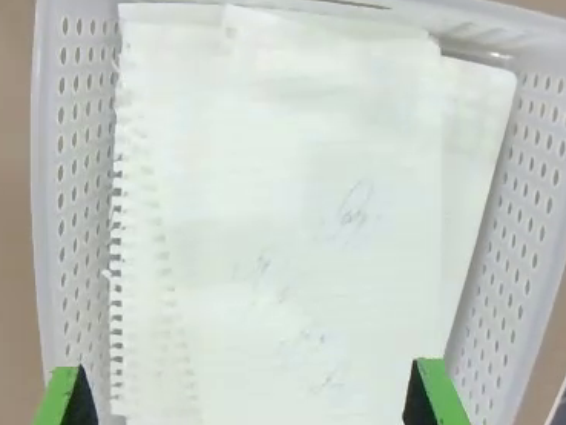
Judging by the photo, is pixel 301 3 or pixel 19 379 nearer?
pixel 301 3

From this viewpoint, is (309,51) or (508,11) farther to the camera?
(309,51)

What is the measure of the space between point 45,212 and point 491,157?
0.205 metres

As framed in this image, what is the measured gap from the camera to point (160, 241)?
10.69 inches

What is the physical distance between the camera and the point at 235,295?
0.938 feet

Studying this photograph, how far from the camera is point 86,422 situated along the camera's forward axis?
4.85 inches

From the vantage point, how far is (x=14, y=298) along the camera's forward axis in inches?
11.97

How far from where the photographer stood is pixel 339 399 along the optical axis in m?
0.302

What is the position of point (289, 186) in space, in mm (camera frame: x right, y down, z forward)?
(3, -13, 271)

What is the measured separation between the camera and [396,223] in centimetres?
27.3

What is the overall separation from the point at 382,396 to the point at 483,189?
0.129 m

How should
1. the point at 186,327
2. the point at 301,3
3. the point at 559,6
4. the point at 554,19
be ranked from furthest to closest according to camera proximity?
the point at 186,327 → the point at 559,6 → the point at 301,3 → the point at 554,19

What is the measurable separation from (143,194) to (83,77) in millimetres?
66

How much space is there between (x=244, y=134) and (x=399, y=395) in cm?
16.8

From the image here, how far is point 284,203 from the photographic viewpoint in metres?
0.274

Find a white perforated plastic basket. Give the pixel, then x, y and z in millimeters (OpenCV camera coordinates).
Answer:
(543,171), at (108, -18, 215)

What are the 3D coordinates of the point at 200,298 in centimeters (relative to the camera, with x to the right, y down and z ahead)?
(-4.3, 4.4, 28.4)

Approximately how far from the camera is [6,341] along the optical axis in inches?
12.34
